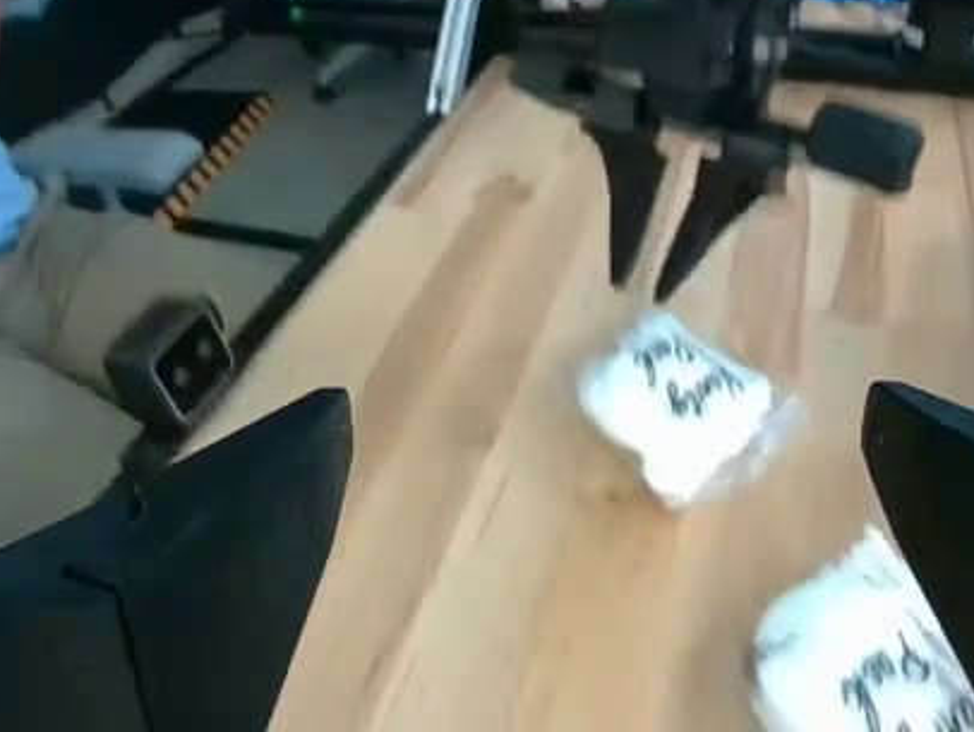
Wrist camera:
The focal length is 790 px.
**Jaw opening for the packet at 687,409, in millimetres? Roughly is fine. Reply in plain English.**
I'd say 88 mm.

